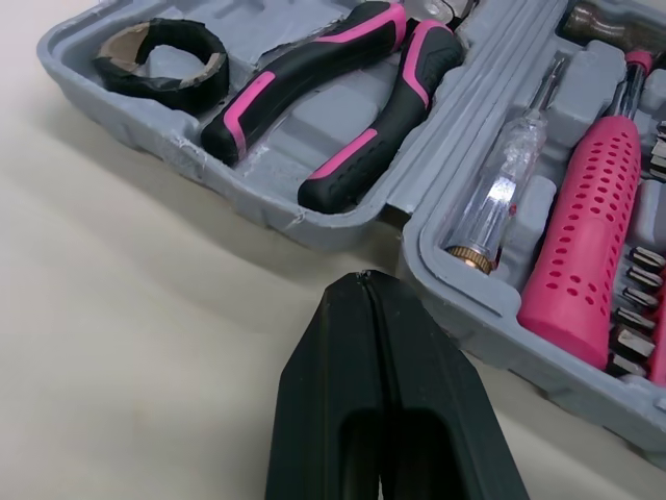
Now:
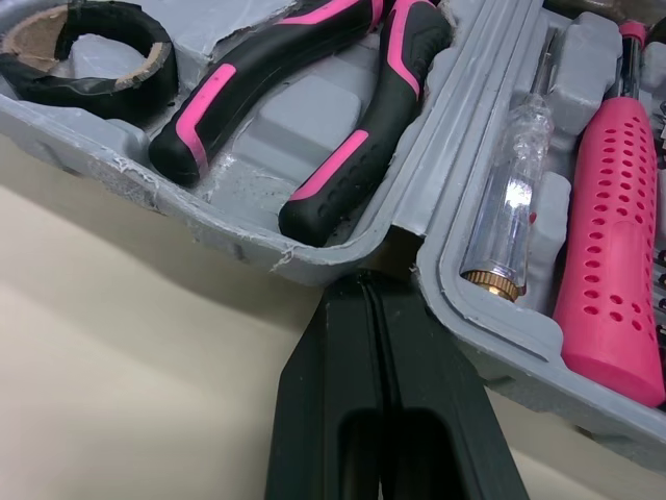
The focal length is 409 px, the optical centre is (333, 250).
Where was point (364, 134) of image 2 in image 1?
[374, 132]
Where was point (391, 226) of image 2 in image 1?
[386, 204]
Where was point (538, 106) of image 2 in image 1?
[533, 119]
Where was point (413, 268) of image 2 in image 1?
[400, 236]
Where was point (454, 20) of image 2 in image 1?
[468, 43]
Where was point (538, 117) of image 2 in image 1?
[531, 127]
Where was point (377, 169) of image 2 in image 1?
[382, 161]
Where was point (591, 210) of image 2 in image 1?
[569, 208]
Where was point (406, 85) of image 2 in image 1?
[416, 96]
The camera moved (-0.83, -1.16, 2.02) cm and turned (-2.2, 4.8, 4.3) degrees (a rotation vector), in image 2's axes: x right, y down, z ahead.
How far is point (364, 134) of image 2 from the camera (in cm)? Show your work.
In image 1: (374, 132)
Lens distortion: small
With the camera's turn undone = (374, 132) rotated by (2.2, -4.8, -4.3) degrees = (330, 114)
Shift in x = 330 - 364 = -34 px
Pixels from centre = 330 - 333 = -3 px
Depth = (focal length * move right - pixels from centre * move ahead) / shift = (409 * (-0.83) - (-3) * 2.02) / (-34) = (-339.47 - (-6.06)) / (-34) = -333.41 / (-34) = 9.8 cm
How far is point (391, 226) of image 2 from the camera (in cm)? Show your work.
In image 1: (386, 204)
Lens distortion: small
With the camera's turn undone = (386, 204) rotated by (2.2, -4.8, -4.3) degrees = (347, 186)
Shift in x = 347 - 391 = -44 px
Pixels from centre = 347 - 333 = 14 px
Depth = (focal length * move right - pixels from centre * move ahead) / shift = (409 * (-0.83) - 14 * 2.02) / (-44) = (-339.47 - 28.28) / (-44) = -367.75 / (-44) = 8.4 cm
